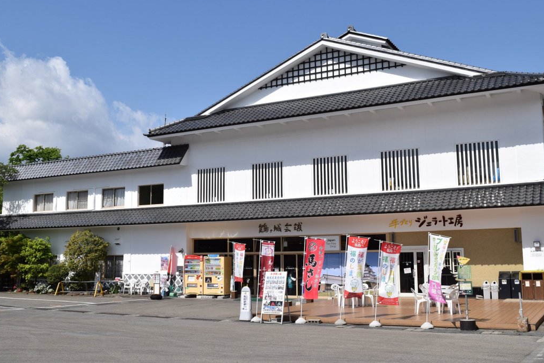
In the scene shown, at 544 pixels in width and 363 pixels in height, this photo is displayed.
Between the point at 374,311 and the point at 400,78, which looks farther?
the point at 400,78

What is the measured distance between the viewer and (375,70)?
22.9 metres

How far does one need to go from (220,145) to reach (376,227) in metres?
8.05

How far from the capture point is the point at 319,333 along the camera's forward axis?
12.7 meters

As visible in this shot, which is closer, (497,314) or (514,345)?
(514,345)

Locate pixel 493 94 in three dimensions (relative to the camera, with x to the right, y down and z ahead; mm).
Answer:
(7582, -2991, 19327)

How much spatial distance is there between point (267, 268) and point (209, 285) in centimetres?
781

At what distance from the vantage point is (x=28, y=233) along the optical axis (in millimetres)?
29196

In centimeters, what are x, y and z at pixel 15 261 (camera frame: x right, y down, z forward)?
(-1240, 389, 2719)

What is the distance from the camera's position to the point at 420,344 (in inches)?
423

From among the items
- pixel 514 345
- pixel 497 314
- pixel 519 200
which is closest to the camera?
pixel 514 345

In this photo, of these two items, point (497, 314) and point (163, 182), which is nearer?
point (497, 314)

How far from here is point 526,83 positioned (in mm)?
18253

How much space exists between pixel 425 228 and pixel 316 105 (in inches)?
254

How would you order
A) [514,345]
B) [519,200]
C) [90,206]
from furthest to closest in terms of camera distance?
[90,206]
[519,200]
[514,345]

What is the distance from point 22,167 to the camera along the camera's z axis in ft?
101

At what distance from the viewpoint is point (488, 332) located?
12487 mm

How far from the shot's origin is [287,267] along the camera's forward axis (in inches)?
911

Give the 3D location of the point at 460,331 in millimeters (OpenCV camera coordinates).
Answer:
(4220, 3371, 12755)

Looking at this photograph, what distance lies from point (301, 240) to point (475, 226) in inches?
267

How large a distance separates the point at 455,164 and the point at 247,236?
348 inches

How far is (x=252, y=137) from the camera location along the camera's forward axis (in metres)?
24.3

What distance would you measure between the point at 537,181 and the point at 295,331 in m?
10.7
